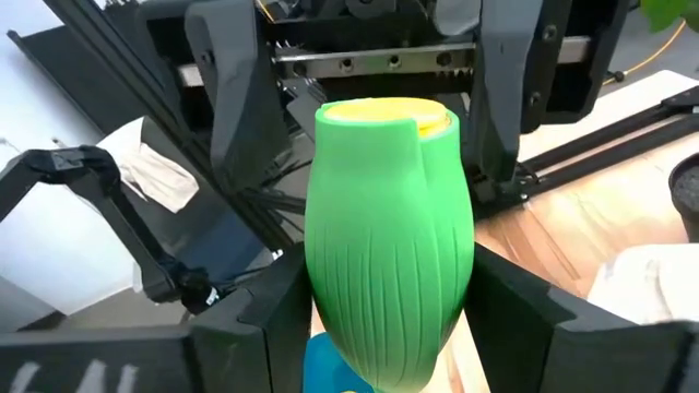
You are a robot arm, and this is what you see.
Prompt: Tell which is farther away: the spot at pixel [294, 271] or the spot at pixel [638, 257]. Answer in a sentence.
Response: The spot at pixel [638, 257] is deeper.

Prompt: Tell which is farther away: the spot at pixel [216, 243] or the spot at pixel [20, 276]. Answer in a sentence.
Response: The spot at pixel [20, 276] is deeper.

Prompt: Tell which is farther away: the spot at pixel [289, 212] or the spot at pixel [60, 239]. Answer in a sentence.
Response: The spot at pixel [60, 239] is deeper.

